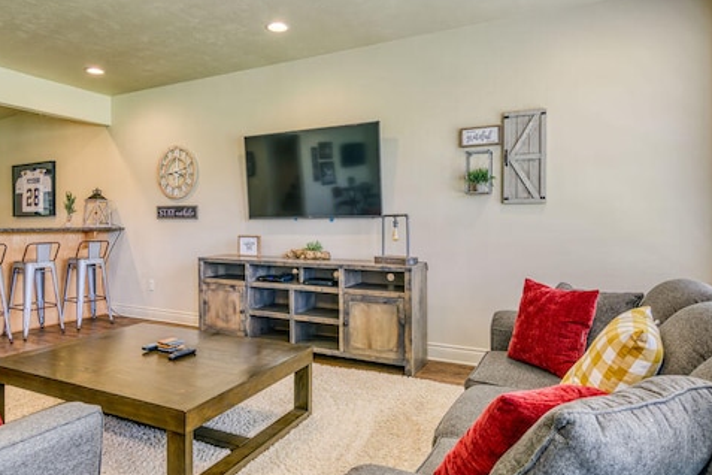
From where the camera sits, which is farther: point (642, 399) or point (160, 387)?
point (160, 387)

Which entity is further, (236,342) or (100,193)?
(100,193)

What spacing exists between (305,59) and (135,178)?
2510 millimetres

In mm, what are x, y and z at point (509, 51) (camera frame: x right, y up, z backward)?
(1157, 1416, -3673)

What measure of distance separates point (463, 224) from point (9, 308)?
4546mm

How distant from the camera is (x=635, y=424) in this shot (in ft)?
2.86

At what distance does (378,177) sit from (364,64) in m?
1.02

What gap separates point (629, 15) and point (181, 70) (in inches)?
151

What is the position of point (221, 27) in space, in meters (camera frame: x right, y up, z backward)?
(-1.06, 1.64, -3.61)

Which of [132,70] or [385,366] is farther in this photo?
[132,70]

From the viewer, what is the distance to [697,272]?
3.30 metres

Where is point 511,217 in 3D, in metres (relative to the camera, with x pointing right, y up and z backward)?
(1.18, 0.16, -3.72)

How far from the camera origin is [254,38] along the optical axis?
3.84 m

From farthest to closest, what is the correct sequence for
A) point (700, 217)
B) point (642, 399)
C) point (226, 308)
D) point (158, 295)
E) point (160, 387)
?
1. point (158, 295)
2. point (226, 308)
3. point (700, 217)
4. point (160, 387)
5. point (642, 399)

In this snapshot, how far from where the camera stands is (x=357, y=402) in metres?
2.96

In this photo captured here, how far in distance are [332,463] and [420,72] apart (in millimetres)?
3044

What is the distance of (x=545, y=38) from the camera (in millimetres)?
3578

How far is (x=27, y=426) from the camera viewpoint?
107 cm

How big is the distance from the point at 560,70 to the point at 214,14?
101 inches

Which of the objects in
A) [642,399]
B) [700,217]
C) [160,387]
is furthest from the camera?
[700,217]

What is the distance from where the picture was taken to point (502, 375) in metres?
2.18

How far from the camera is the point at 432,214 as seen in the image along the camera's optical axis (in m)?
3.96

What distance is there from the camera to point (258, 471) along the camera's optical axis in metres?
2.13
